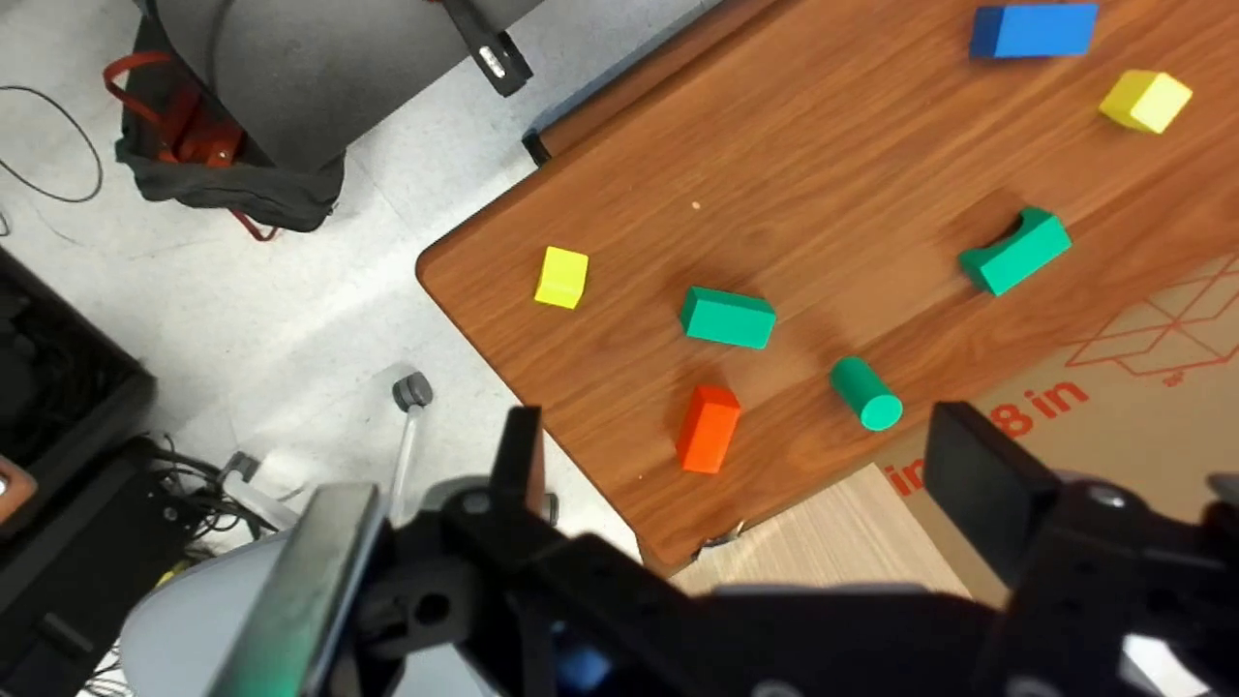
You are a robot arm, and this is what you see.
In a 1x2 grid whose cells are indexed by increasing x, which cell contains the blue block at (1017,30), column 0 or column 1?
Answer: Column 1
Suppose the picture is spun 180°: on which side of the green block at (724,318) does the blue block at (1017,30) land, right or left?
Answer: Left
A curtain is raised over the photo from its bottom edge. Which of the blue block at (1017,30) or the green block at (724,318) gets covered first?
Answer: The green block
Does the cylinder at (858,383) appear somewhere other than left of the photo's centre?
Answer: Yes
